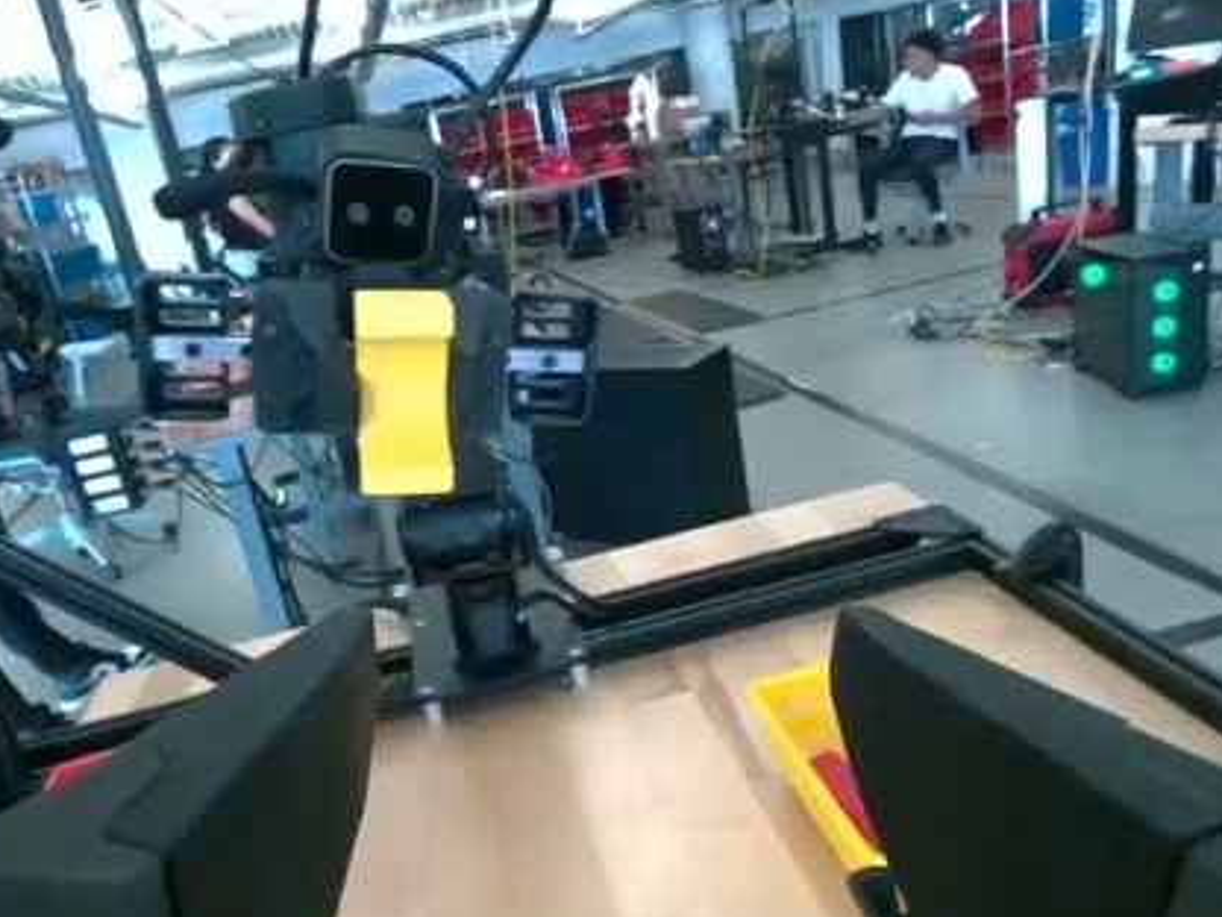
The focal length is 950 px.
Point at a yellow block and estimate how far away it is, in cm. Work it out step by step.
Pixel: (400, 318)
Edges: (403, 292), (403, 495)
Size in pixels = 495 − 292 = 203 px
Real size ≈ 7.0 cm
Depth = focal length × real size ÷ size in pixels = 950 × 7.0 ÷ 203 = 32.8 cm
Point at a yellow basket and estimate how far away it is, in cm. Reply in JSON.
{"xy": [791, 703], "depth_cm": 53.1}
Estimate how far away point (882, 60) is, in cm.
493.5
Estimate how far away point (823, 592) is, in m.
0.705
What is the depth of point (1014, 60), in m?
4.853
